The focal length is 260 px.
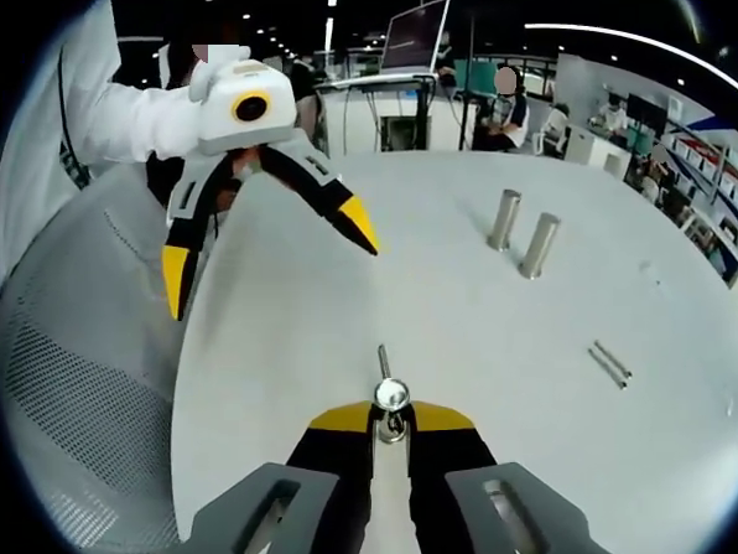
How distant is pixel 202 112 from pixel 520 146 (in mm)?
2531

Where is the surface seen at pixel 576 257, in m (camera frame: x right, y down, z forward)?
(0.252, -0.027, 0.247)

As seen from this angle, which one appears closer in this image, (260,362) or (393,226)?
(260,362)

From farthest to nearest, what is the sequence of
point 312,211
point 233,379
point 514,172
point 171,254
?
point 514,172, point 312,211, point 233,379, point 171,254

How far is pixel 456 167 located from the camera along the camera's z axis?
0.437 meters

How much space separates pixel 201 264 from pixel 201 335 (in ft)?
0.389

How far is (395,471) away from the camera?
0.382 feet

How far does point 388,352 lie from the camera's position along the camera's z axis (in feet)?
0.579

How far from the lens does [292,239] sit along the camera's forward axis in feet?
0.930

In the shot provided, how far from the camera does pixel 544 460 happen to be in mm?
105

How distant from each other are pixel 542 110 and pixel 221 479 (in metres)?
3.200

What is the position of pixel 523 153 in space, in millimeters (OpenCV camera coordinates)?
(1388, -1148, 1904)

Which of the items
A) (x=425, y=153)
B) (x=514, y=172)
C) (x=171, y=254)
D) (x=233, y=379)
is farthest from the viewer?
(x=425, y=153)

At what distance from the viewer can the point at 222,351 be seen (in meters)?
0.179

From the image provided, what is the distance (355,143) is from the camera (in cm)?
179.7

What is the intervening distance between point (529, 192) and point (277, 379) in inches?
17.75

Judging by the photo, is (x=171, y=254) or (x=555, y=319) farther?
(x=555, y=319)

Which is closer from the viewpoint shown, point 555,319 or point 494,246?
point 555,319

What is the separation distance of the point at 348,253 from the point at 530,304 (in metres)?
0.179

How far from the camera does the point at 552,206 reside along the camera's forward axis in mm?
340

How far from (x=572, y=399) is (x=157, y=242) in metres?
0.406

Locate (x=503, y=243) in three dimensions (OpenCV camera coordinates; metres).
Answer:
(0.142, -0.037, 0.252)

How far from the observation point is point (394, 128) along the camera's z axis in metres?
2.156
